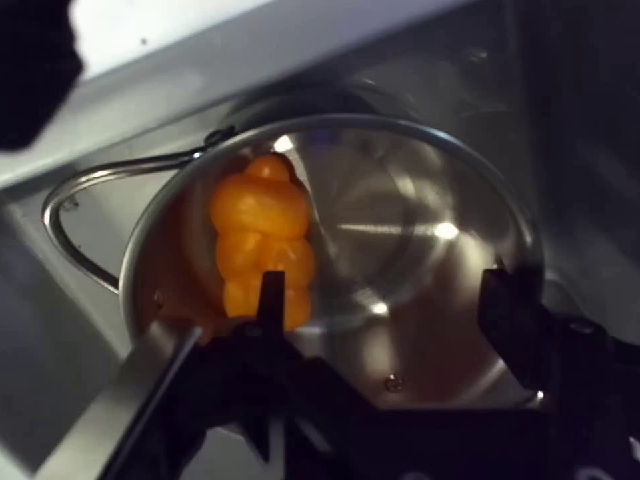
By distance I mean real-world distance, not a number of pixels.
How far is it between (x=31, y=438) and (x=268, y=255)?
128mm

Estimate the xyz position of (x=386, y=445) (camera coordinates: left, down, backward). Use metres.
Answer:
(-0.010, 0.031, -0.075)

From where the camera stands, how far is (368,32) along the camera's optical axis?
11.5 centimetres

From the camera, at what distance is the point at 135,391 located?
97mm

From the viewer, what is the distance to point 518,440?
0.09 meters

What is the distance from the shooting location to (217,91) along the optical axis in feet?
0.40

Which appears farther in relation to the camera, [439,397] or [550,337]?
[439,397]

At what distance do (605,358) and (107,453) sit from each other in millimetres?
100

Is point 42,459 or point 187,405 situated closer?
point 187,405

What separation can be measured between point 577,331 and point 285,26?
0.10 metres

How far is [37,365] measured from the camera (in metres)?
0.21

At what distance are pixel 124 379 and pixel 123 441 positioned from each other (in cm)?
1.9

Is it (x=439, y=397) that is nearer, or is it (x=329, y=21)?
(x=329, y=21)

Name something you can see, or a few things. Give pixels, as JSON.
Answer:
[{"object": "silver pot", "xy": [339, 121]}]

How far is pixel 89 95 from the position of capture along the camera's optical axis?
123 millimetres

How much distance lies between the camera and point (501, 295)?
15.4cm

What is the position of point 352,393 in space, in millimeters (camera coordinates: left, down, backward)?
(-6, 29, -91)

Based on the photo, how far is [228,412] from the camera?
0.12 m
